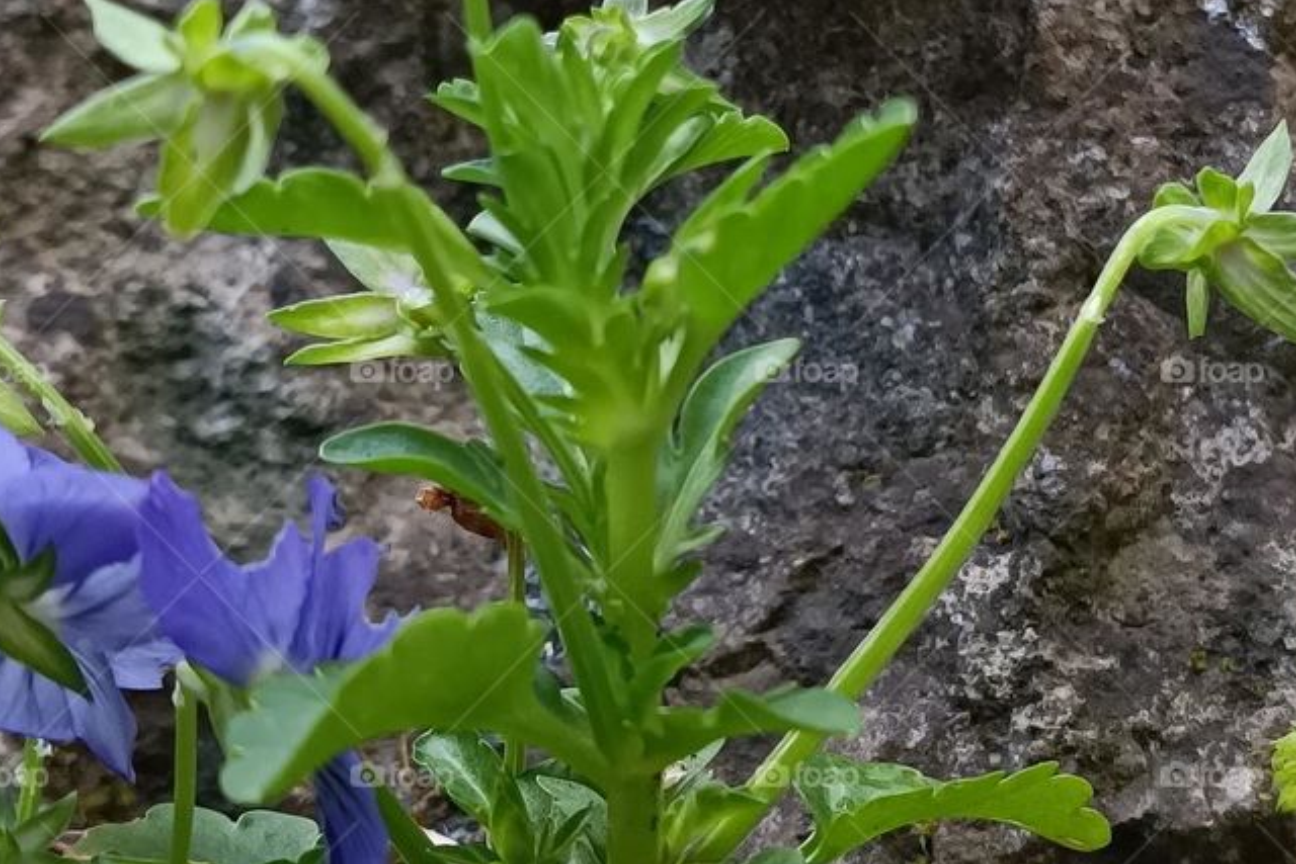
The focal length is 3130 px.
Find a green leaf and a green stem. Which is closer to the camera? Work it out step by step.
Green leaf: at (395, 699), depth: about 22.8 cm
Green stem: at (964, 521), depth: about 26.6 cm
Compare the depths: 22.8 < 26.6
Closer to the camera: green leaf
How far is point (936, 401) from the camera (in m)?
0.332
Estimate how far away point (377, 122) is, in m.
0.361
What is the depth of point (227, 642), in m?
0.243
